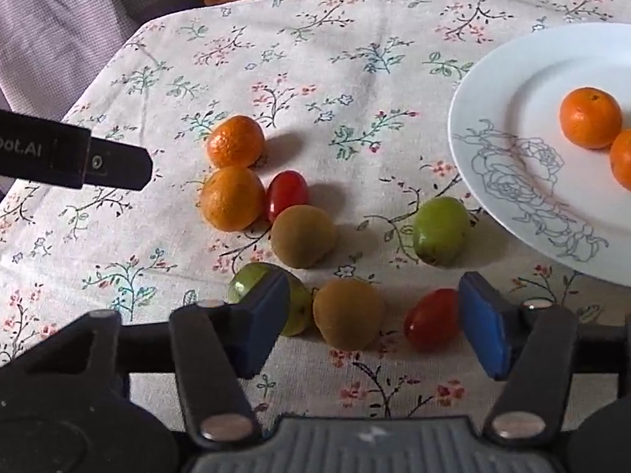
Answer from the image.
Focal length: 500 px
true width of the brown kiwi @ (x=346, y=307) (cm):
2.7
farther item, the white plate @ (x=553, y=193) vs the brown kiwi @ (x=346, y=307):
white plate
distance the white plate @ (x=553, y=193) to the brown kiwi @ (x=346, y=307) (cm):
11.3
